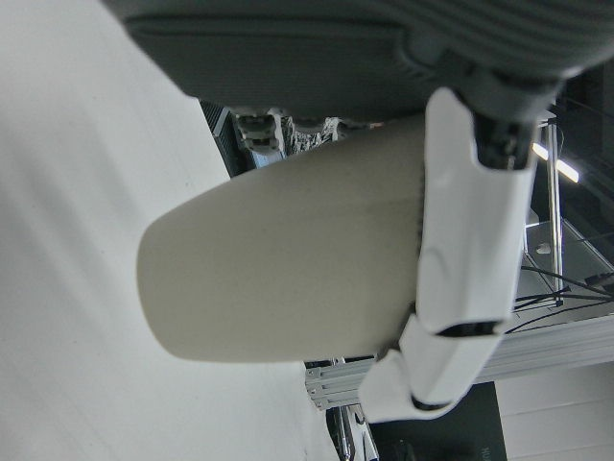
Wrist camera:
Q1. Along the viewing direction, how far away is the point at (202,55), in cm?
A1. Depth: 8.0 cm.

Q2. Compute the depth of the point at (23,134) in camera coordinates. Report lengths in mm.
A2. Somewhere near 237 mm.

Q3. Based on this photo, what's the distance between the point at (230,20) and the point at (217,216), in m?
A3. Around 0.063 m.

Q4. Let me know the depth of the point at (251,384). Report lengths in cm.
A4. Its depth is about 44.9 cm.

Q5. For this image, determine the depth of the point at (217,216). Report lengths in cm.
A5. The point at (217,216) sits about 12.5 cm away.

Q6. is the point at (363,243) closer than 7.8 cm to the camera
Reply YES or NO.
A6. NO

